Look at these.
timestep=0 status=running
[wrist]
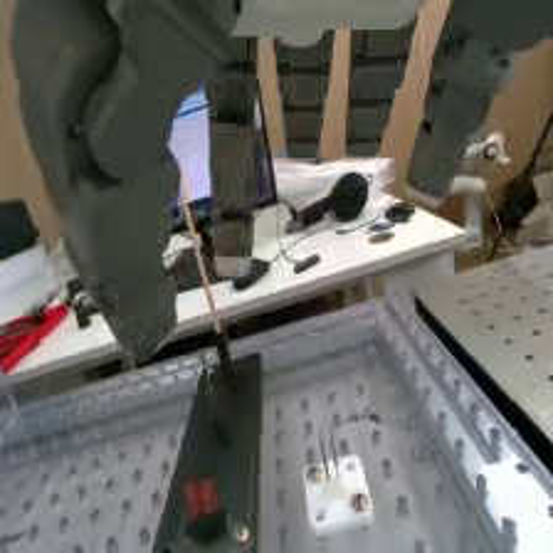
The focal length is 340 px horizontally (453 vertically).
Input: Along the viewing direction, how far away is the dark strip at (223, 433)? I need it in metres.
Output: About 0.287 m from the camera.
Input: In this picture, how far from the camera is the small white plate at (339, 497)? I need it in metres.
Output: I'd estimate 0.214 m.
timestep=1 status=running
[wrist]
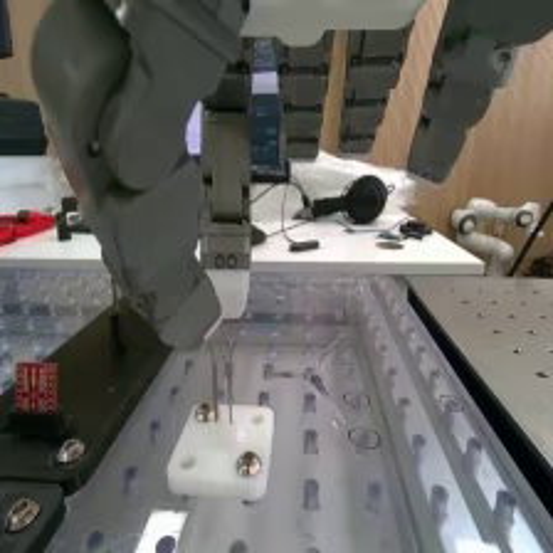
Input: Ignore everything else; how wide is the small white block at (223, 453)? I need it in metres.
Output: Looks like 0.040 m.
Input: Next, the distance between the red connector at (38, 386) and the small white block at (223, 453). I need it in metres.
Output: 0.090 m
